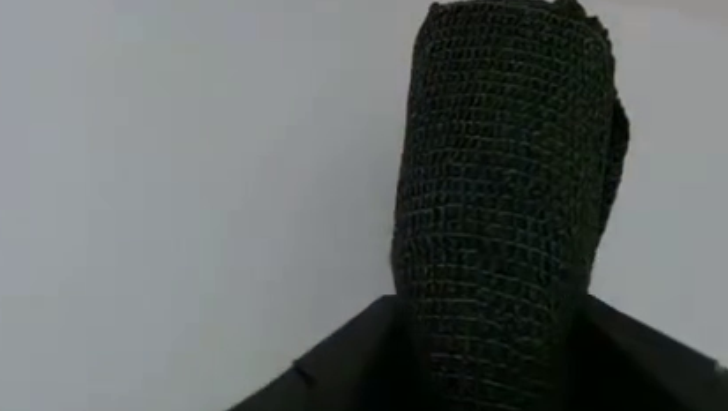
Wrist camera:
Give me the depth of pixel <39, 6>. Roughly is fine. Answer: 191 mm.
Between pixel <510, 110> and pixel <214, 212>, what's closest to the camera? Answer: Pixel <510, 110>.
What's the depth to pixel <672, 179>? Roughly is fine. Answer: 194 mm.
Estimate the camera's range to pixel <505, 314>. Roughly is fine. Answer: 83 mm.
Estimate how far from the lens pixel <630, 350> is. Roughly is fine. Answer: 75 mm.
Tell me how far into the scene pixel <644, 290> sits, measured from the camera. Roughly is fine. Answer: 188 mm.
Please give distance of pixel <510, 110> from pixel <39, 6>. Roughly is fine. Answer: 167 mm.
In the actual world, pixel <505, 314> is how far from pixel <630, 350>? Roughly is fine. Answer: 18 mm.
